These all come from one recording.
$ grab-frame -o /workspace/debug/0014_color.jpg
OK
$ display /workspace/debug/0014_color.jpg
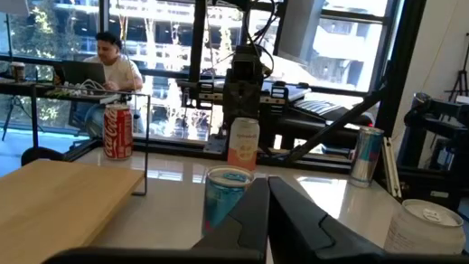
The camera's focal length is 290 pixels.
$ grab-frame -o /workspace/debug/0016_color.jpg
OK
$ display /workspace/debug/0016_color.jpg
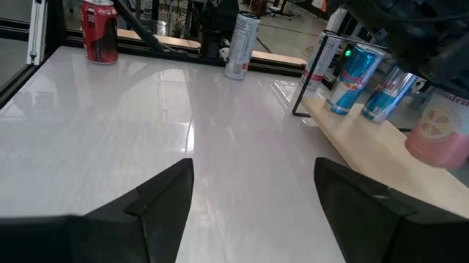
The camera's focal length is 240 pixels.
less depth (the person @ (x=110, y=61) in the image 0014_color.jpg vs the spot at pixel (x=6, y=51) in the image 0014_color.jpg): The person @ (x=110, y=61) in the image 0014_color.jpg.
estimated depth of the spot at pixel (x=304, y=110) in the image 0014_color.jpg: 1.12 m.
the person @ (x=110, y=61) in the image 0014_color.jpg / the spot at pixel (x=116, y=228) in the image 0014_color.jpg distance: 2.29 m.
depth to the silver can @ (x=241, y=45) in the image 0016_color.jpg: 0.57 m.
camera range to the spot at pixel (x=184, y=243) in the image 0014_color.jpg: 0.40 m.
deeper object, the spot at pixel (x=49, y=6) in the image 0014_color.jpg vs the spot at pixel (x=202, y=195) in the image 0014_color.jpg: The spot at pixel (x=49, y=6) in the image 0014_color.jpg.
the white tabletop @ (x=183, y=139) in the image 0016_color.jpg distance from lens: 0.39 m.
